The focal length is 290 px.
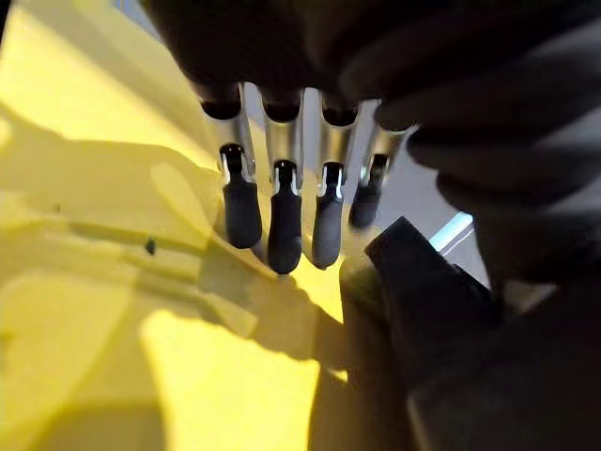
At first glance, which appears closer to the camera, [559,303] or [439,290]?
[559,303]

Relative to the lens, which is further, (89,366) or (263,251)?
(263,251)

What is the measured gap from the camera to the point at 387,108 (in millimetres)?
79

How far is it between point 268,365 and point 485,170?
102 millimetres

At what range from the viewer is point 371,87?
7.4 centimetres

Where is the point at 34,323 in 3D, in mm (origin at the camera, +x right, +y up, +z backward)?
(-67, -20, -71)

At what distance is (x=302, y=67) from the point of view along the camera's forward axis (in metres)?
0.072

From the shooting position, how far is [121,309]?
90 mm

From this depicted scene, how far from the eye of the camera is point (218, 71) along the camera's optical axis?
2.97 inches

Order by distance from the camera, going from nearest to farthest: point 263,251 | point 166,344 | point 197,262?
1. point 166,344
2. point 197,262
3. point 263,251

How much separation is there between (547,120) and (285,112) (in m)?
0.074

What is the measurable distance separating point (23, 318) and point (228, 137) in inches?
3.10

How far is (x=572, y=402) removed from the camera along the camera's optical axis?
0.084 m

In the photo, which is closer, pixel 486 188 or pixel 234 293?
pixel 486 188

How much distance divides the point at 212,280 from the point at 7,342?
0.068 meters

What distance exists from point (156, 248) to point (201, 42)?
78 millimetres

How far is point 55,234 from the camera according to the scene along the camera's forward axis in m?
0.091

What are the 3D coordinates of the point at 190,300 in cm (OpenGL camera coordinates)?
(-4.4, -2.2, -11.2)

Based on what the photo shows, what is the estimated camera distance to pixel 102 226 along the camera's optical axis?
0.347 feet

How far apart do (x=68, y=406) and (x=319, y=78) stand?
0.320 feet

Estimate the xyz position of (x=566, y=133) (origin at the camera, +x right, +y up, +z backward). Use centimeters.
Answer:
(5.8, 2.4, -6.5)

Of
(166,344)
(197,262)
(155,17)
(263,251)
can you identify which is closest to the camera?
(155,17)

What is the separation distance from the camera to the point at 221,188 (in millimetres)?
191
